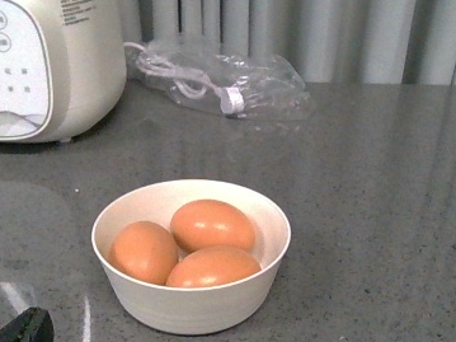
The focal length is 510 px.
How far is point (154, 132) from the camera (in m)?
0.555
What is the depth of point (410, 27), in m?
0.687
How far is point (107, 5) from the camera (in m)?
0.498
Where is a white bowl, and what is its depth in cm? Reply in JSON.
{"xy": [168, 309], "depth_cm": 27.1}
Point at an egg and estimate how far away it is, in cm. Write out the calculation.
Pixel: (212, 266)
Edge pixels: (170, 273), (255, 259)
Span in pixels = sqrt((255 - 170)^2 + (273 - 259)^2) = 86 px
Physical span ≈ 4.9 cm
Depth = focal length * physical span / span in pixels = 510 * 4.9 / 86 = 29.1 cm
